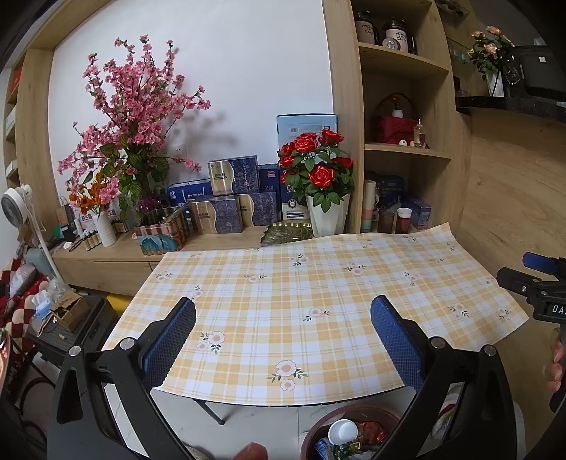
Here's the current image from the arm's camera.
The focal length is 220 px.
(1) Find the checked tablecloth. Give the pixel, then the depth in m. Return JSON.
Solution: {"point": [318, 283], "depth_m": 0.594}
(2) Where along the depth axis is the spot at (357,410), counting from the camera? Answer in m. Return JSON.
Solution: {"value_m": 0.383}
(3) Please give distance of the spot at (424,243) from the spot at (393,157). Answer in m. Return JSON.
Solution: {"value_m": 0.501}
